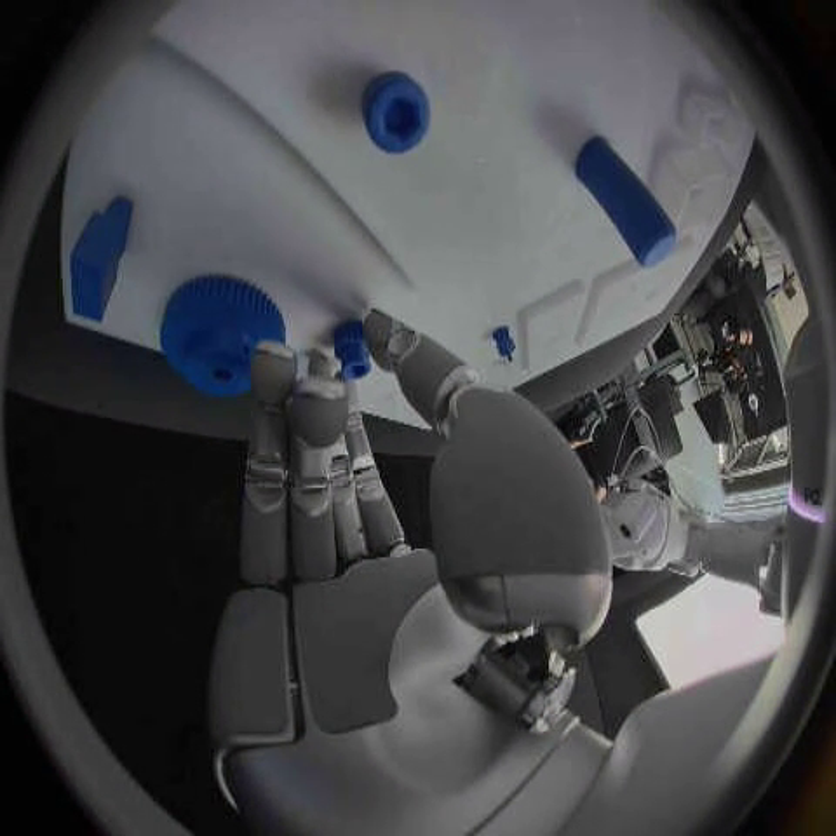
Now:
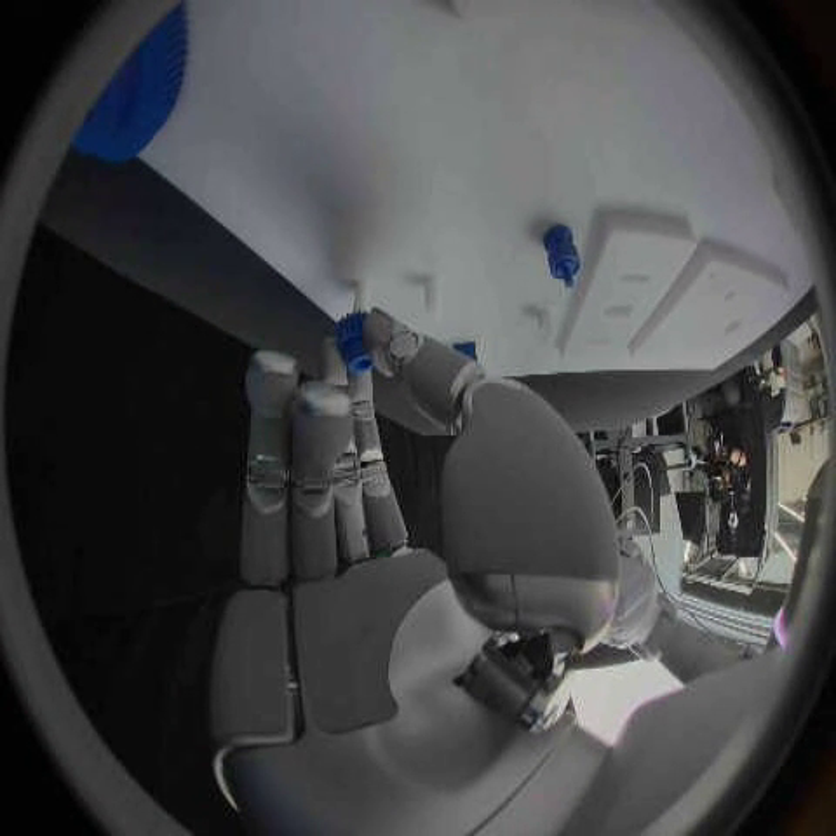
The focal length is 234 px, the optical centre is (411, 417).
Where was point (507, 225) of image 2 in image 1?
[470, 340]
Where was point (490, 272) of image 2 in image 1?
[466, 360]
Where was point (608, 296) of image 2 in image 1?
[543, 338]
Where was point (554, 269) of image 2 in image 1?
[501, 354]
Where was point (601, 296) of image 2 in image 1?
[539, 340]
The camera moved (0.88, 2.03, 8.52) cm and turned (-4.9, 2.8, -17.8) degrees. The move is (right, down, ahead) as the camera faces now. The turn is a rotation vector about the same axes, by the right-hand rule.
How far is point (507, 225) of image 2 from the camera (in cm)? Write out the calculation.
Match in image 1: (470, 340)
Lens distortion: too large to triangulate
Depth by eye ≈ 8.4 cm
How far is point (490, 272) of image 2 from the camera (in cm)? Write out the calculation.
Match in image 1: (466, 360)
Lens distortion: too large to triangulate
Depth by eye ≈ 11.2 cm
